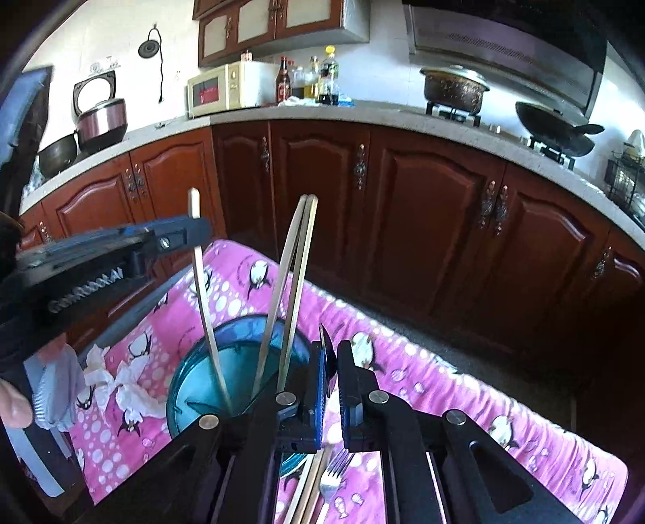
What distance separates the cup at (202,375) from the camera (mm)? Somewhere near 178 millimeters.
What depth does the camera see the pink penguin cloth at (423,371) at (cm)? It's roughly 24 centimeters from the lens.
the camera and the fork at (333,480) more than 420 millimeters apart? no
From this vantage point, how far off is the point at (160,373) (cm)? Somewhere near 27 centimeters.
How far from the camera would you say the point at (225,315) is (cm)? Around 33 centimeters.
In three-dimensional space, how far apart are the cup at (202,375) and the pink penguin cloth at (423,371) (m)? That's roughly 0.22 meters.
